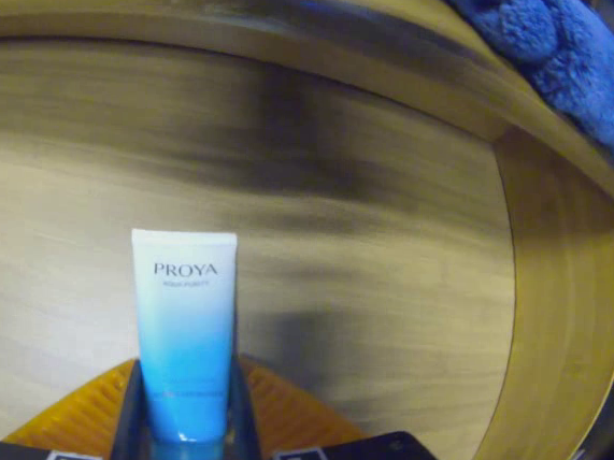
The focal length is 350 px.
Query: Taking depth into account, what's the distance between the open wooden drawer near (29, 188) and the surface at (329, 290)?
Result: It comes to 0.158m.
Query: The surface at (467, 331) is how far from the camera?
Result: Its depth is about 0.178m.
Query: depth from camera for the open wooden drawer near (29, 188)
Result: Somewhere near 0.131m.
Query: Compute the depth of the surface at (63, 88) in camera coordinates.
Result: Approximately 0.156m.
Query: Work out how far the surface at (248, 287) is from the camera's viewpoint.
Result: The depth is 0.152m.
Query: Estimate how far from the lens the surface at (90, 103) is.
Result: Looks like 0.157m.
